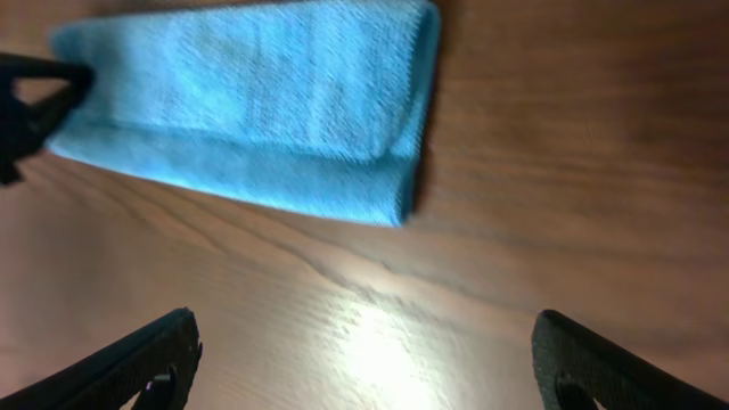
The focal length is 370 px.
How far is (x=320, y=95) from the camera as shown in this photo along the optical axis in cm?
19.3

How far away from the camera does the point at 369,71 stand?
0.584ft

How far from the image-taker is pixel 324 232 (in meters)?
0.211

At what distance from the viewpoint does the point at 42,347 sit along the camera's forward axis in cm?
37.3

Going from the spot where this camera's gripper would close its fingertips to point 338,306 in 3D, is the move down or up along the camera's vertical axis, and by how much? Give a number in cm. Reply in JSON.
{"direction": "down", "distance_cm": 2.4}

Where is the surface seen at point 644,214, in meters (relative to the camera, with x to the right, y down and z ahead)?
(0.111, 0.005, 0.144)

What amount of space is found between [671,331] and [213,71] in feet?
0.844

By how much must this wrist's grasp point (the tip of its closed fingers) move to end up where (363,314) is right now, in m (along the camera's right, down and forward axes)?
(0.002, 0.027, 0.108)

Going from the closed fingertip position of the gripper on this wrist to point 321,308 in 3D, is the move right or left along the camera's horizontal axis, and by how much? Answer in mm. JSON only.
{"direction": "left", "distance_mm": 23}

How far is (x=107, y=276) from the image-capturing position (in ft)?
1.025

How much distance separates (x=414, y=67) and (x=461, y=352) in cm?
13.8

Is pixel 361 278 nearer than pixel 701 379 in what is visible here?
No

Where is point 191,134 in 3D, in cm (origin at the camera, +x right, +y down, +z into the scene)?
(-10.9, -4.4, 23.8)

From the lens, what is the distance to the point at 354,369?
0.208m

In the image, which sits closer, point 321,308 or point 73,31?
point 321,308

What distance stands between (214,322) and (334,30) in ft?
0.673

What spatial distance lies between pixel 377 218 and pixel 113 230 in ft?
0.810

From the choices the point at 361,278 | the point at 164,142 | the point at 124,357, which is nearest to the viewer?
the point at 124,357

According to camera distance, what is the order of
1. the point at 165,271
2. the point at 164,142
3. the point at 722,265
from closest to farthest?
the point at 722,265 < the point at 164,142 < the point at 165,271

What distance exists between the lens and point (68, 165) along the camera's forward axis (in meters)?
0.329

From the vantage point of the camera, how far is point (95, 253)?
1.044ft

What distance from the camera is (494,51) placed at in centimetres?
16.5

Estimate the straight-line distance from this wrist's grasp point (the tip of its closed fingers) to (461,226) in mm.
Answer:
98

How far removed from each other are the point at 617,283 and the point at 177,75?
10.36 inches

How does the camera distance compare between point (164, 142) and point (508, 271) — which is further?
point (164, 142)

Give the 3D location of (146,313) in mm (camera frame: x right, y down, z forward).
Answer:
(-170, 88, 291)

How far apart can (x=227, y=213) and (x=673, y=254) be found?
23.3 centimetres
